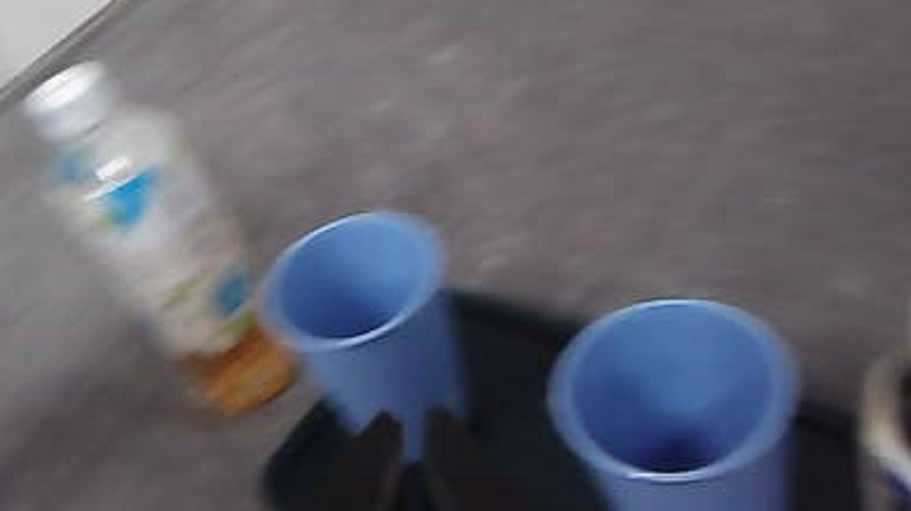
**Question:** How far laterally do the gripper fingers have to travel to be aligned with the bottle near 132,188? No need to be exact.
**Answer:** left: 12 centimetres

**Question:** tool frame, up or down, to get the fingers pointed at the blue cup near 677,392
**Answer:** down

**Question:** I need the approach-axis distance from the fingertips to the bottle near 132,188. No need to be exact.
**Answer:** approximately 34 centimetres

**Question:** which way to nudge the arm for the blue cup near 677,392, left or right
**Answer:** right

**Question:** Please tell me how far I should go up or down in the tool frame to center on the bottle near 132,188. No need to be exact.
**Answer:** down: 10 centimetres

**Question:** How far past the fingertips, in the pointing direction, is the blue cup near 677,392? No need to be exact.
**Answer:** approximately 27 centimetres

